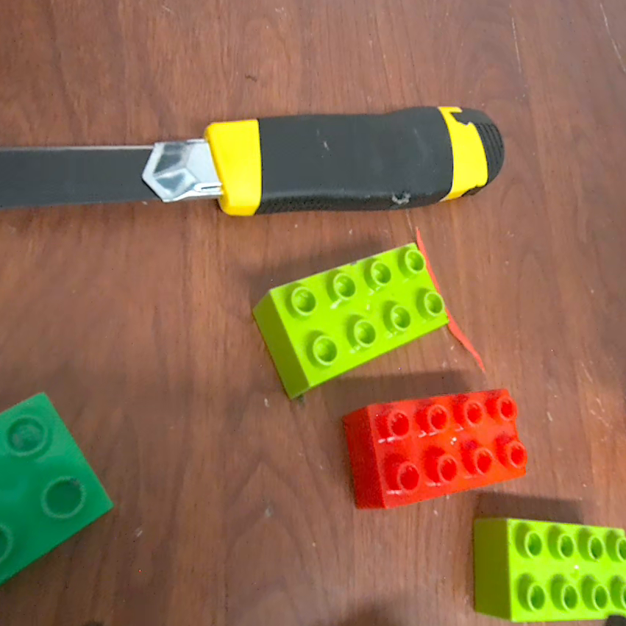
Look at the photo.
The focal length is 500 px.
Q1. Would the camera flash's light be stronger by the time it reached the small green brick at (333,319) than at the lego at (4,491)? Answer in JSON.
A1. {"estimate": "no"}

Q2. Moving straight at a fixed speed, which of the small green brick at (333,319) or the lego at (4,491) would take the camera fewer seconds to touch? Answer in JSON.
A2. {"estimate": "the lego"}

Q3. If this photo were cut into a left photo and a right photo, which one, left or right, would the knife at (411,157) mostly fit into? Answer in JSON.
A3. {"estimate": "right"}

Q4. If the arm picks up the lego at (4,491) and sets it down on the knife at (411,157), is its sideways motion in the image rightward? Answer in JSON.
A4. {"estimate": "yes"}

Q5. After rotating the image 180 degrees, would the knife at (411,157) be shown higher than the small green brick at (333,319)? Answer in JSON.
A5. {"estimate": "no"}

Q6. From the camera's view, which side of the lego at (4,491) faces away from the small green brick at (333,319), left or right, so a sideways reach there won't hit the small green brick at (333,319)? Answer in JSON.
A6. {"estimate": "left"}

